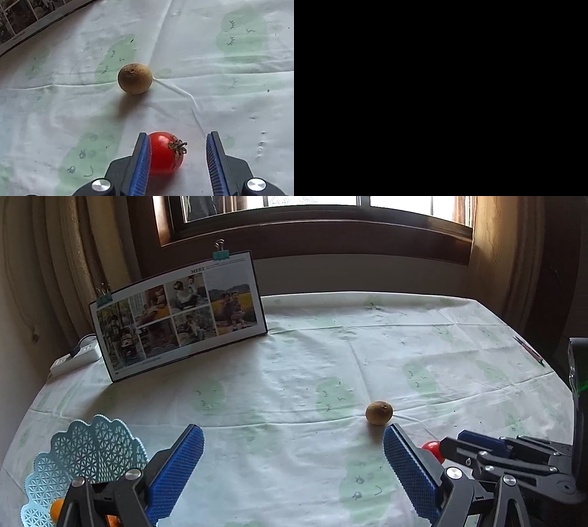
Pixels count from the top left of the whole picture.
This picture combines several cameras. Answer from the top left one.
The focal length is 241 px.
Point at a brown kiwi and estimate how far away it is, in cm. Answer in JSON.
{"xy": [135, 78], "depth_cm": 18.3}
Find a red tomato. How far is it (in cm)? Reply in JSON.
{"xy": [165, 153], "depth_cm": 13.3}
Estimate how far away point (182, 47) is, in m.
0.214
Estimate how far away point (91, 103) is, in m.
0.209
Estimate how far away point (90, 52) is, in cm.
26.6
